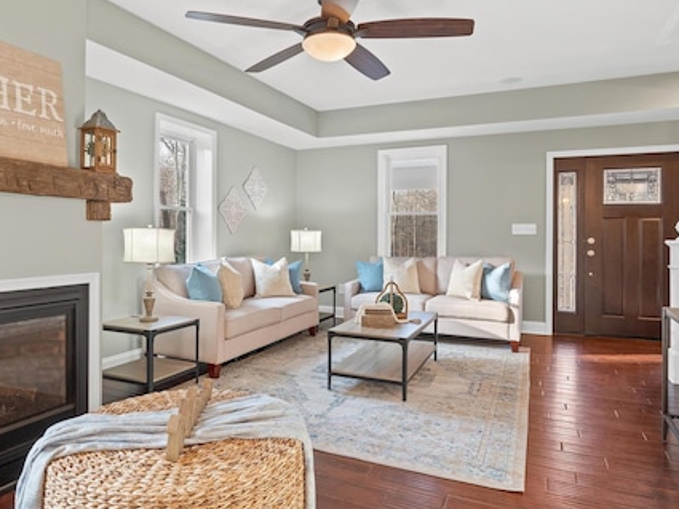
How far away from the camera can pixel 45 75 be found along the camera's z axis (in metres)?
2.59

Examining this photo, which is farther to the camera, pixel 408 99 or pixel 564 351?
pixel 408 99

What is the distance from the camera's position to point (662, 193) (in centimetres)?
546

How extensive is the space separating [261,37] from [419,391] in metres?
3.06

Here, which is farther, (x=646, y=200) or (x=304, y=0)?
(x=646, y=200)

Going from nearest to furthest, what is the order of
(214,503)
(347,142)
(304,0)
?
1. (214,503)
2. (304,0)
3. (347,142)

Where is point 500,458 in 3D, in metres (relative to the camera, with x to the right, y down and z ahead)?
(0.84, 1.07, 2.52)

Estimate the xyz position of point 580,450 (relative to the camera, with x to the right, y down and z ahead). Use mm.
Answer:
(1310, 1071, 2632)

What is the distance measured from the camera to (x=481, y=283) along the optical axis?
5450 millimetres

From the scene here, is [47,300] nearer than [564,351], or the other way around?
[47,300]

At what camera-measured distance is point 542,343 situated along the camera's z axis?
5.34 meters

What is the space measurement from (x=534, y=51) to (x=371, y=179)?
2772mm

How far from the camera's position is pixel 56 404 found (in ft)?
8.56

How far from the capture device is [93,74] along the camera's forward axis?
12.7 ft

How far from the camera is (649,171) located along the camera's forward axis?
5.51 m

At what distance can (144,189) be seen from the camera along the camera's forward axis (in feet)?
14.7

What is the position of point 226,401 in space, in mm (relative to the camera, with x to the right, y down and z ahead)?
(-478, 620, 2011)

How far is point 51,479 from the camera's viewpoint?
1.45m

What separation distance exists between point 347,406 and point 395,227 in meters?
3.74

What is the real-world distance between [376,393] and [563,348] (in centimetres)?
260

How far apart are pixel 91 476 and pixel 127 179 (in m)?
2.02

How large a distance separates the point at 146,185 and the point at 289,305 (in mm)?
1798

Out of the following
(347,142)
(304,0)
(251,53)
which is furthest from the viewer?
(347,142)
